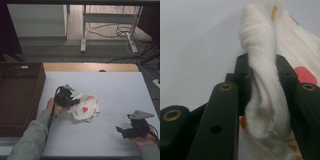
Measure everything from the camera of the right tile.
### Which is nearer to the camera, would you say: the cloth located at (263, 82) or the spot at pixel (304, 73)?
the cloth located at (263, 82)

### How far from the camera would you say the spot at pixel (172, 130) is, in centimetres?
5.7 cm

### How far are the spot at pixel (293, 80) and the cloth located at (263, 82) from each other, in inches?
0.7 in

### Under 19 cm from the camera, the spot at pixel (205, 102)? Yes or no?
yes

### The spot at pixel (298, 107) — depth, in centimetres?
7.5 cm

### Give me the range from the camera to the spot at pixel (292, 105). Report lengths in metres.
0.085 m

